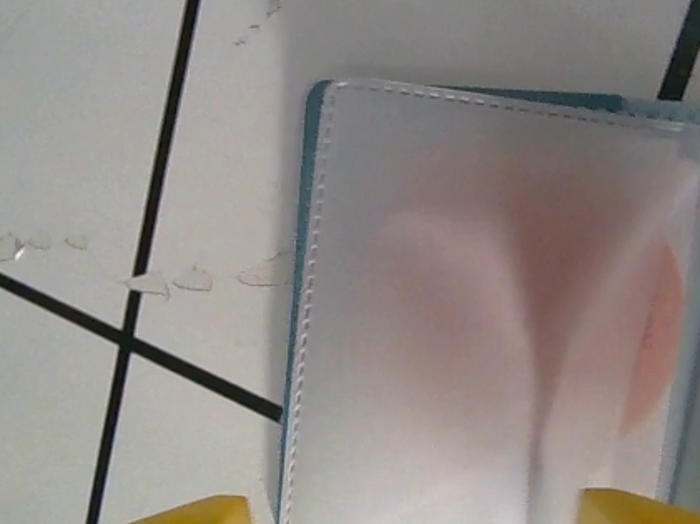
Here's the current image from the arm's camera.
the point at 273,72 distance from viewpoint ... 5.4 in
the point at 251,167 depth estimate ... 5.6 in
line length the point at 413,173 to the point at 17,476 ... 5.5 in
the point at 34,130 or the point at 308,491 nearer camera ... the point at 308,491
